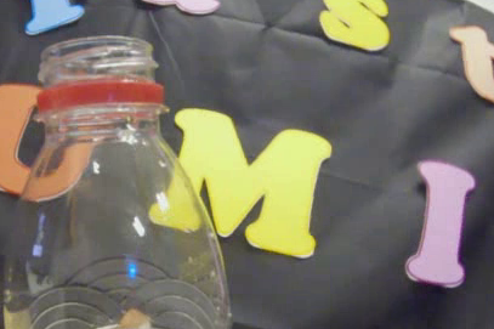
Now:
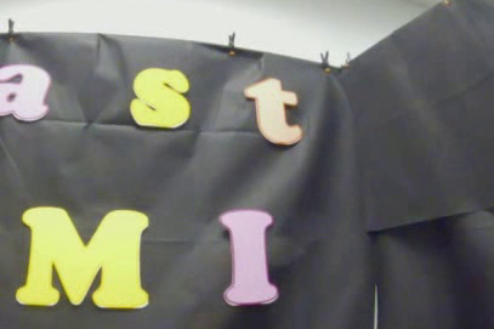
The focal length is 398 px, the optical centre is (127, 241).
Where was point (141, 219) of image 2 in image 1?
[323, 145]
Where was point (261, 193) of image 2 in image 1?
[464, 150]
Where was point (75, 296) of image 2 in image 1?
[224, 226]
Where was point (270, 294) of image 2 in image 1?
[455, 276]
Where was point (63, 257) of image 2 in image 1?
[218, 174]
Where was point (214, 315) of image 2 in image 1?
[386, 287]
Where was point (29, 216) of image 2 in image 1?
[184, 117]
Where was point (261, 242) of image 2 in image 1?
[459, 208]
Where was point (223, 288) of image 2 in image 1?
[407, 255]
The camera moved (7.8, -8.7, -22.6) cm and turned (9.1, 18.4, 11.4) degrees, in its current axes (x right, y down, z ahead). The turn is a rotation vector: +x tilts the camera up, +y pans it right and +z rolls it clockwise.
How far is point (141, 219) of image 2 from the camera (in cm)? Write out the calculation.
In image 1: (323, 145)
Lens distortion: too large to triangulate
Estimated depth ≈ 109.1 cm
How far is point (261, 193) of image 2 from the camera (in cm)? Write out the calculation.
In image 1: (464, 150)
Lens distortion: too large to triangulate
Estimated depth ≈ 112.1 cm
